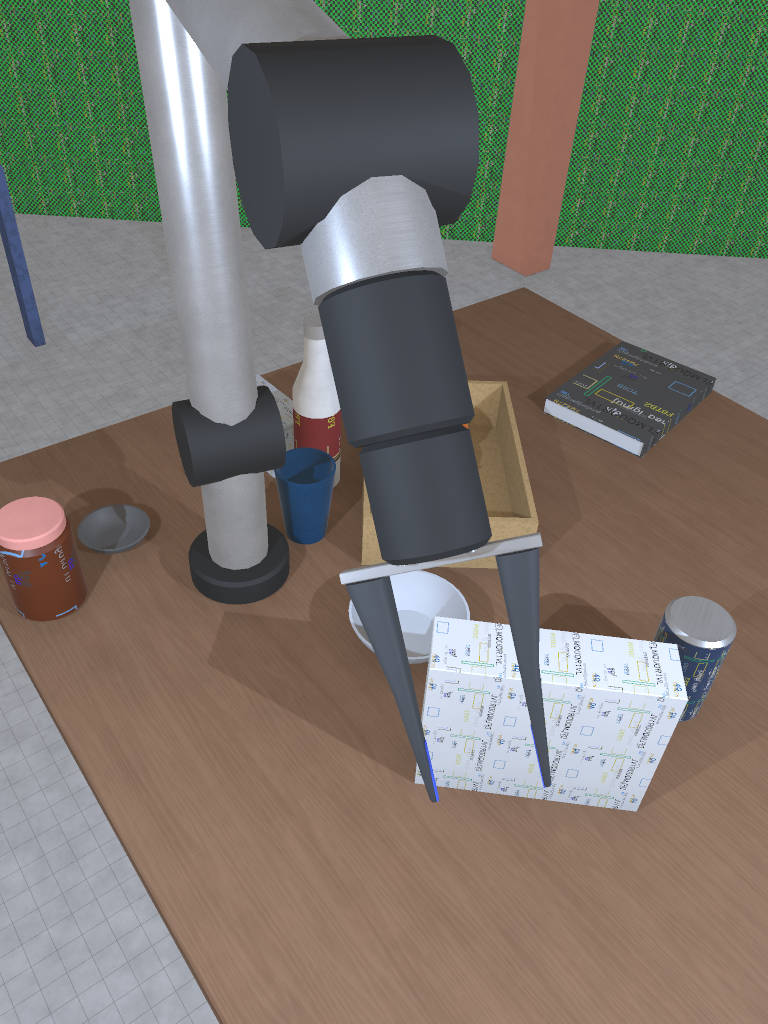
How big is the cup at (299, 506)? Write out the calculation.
Physical span ≈ 11.4 cm
Endpoints: (294, 541), (308, 448)
Apparent span = √((308 − 294)² + (541 − 448)²) = 94 px
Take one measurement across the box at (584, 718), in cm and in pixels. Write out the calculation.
Physical span ≈ 20.5 cm
Endpoints: (424, 698), (673, 730)
Apparent span = √((673 − 424)² + (730 − 698)²) = 251 px
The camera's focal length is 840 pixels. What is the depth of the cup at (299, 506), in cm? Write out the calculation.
Depth = focal length × physical span ÷ apparent span = 840 × 11.4 ÷ 94 = 101.9 cm
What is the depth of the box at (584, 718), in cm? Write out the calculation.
Depth = focal length × physical span ÷ apparent span = 840 × 20.5 ÷ 251 = 68.6 cm
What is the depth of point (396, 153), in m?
0.370
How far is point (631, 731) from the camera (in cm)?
69.5
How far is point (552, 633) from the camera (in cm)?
70.6
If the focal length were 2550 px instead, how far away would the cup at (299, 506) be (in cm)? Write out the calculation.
Depth = focal length × physical span ÷ apparent span = 2550 × 11.4 ÷ 94 = 309.3 cm
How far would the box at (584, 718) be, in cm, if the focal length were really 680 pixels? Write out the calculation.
Depth = focal length × physical span ÷ apparent span = 680 × 20.5 ÷ 251 = 55.5 cm
